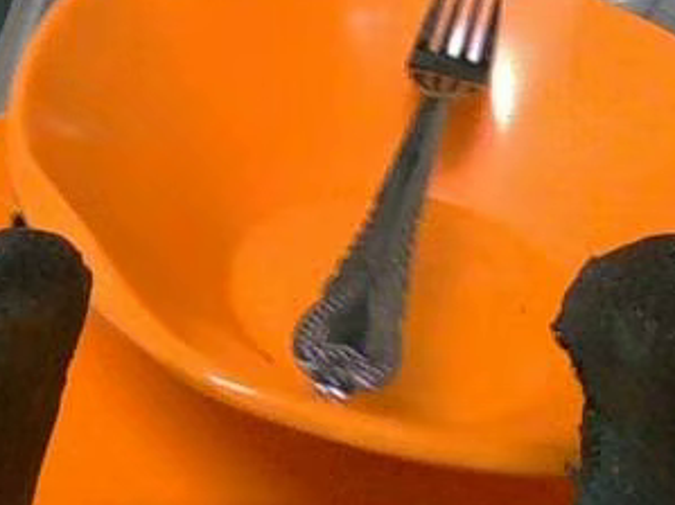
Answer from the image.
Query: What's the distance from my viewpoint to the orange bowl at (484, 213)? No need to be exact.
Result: ~0.26 m
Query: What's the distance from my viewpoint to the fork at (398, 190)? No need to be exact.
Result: ~0.20 m
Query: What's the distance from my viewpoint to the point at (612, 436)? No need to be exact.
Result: ~0.09 m
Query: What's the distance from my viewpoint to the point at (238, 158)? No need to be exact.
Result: ~0.25 m
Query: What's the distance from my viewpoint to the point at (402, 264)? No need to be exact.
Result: ~0.18 m
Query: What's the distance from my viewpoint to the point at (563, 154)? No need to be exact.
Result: ~0.26 m
